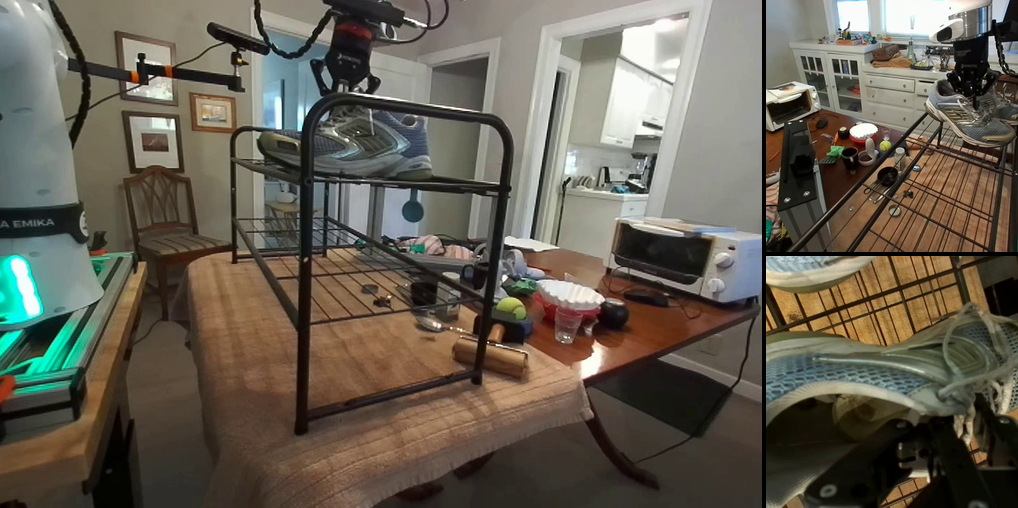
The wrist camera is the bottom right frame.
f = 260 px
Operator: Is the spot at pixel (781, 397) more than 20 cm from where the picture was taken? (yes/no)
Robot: no
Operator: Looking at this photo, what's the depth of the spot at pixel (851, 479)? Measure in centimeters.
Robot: 8.9 cm
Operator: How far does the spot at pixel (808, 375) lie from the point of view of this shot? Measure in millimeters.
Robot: 130 mm
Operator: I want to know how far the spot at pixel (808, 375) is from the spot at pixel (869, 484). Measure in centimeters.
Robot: 6.6 cm
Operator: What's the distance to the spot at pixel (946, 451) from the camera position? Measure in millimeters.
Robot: 94 mm
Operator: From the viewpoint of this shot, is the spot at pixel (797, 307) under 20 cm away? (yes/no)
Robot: no
